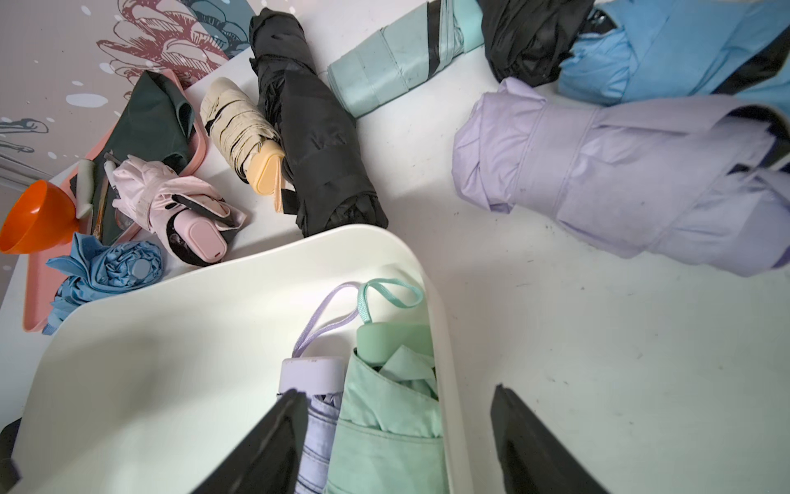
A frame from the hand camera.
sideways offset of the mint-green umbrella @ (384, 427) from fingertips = left by 0.007 metres
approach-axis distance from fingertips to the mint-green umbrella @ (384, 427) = 0.029 metres
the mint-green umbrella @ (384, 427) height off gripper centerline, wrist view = down by 0.061 metres
